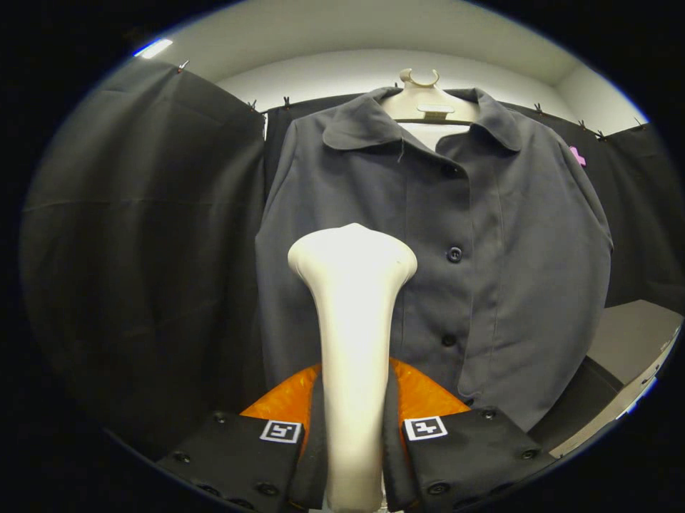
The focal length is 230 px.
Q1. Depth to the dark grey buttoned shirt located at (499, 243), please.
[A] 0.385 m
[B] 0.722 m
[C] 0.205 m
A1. [C]

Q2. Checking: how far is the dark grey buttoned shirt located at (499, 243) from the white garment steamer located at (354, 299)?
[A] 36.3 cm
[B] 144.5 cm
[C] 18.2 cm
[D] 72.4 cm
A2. [C]

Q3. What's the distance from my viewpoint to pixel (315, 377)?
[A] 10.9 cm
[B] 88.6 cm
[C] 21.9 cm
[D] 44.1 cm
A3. [A]

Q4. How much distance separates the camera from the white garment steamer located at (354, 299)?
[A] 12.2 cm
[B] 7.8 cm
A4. [A]

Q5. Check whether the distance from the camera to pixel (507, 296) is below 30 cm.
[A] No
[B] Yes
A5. [B]

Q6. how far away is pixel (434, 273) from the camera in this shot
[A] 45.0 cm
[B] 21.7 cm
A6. [B]

